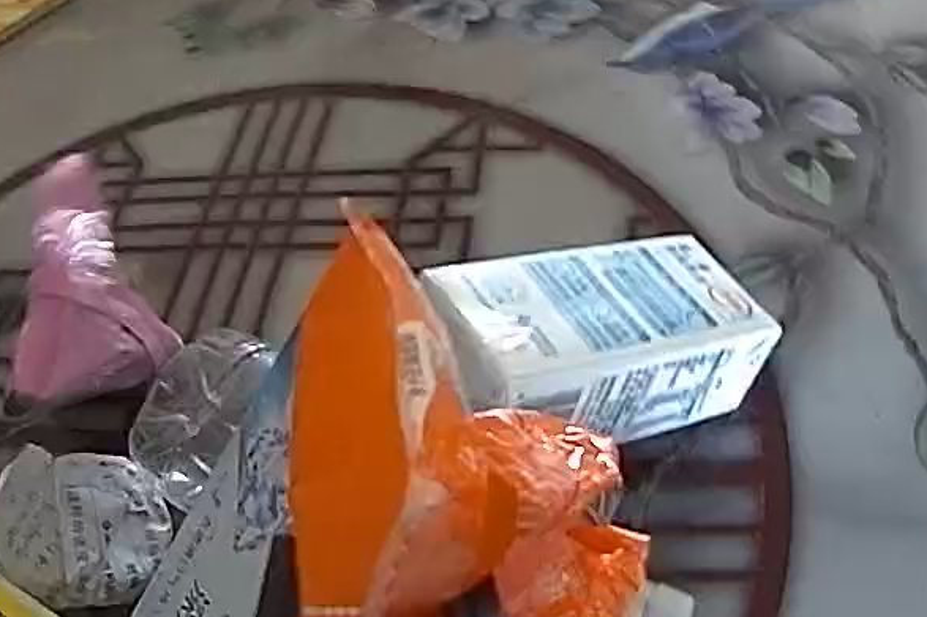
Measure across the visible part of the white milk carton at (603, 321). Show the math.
Real span ≈ 6.4 cm
Endpoints: (594, 244), (619, 441)
Span in pixels = √((619 - 594)² + (441 - 244)²) = 199 px
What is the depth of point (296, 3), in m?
0.549
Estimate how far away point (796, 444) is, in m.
0.308
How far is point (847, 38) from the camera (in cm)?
43.8
